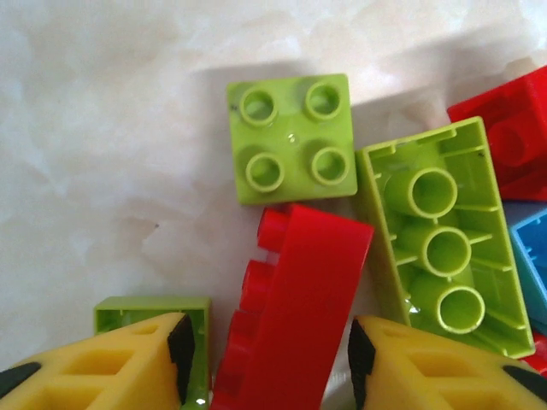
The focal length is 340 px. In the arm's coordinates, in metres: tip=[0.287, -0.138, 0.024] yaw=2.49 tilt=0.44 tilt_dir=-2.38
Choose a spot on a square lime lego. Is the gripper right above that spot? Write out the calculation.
Square lime lego: at (291, 131)
Spot straight below the gripper: (270, 330)
Gap right in the image ≈ 0.004 m
Gap up in the image ≈ 0.054 m
Image right, in the arm's axes = (cos(yaw), sin(yaw)) = (cos(2.49), sin(2.49)) = (-0.795, 0.606)
Image up, in the arm's axes = (-sin(yaw), cos(yaw)) = (-0.606, -0.795)
Move = gap right × image right + gap up × image up = 0.004 × (-0.795, 0.606) + 0.054 × (-0.606, -0.795) = (-0.036, -0.041) m
Goal = tip + move = (0.287, -0.138) + (-0.036, -0.041) = (0.251, -0.179) m
Distance to move = √((-0.036)² + (-0.041)²) = 0.055 m
Lined up (within 0.02 m)? 0.055 ≥ 0.02, so no
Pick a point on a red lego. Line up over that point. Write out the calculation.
Red lego: at (289, 320)
Spot straight below the gripper: (270, 330)
Gap right in the image ≈ 0.002 m
Gap up in the image ≈ 0.009 m
Image right, in the arm's axes = (cos(yaw), sin(yaw)) = (cos(2.49), sin(2.49)) = (-0.795, 0.606)
Image up, in the arm's axes = (-sin(yaw), cos(yaw)) = (-0.606, -0.795)
Move = gap right × image right + gap up × image up = 0.002 × (-0.795, 0.606) + 0.009 × (-0.606, -0.795) = (-0.007, -0.006) m
Goal = tip + move = (0.287, -0.138) + (-0.007, -0.006) = (0.280, -0.144) m
Distance to move = √((-0.007)² + (-0.006)²) = 0.009 m
Already lined up (within 0.02 m)? 0.009 < 0.02, so yes
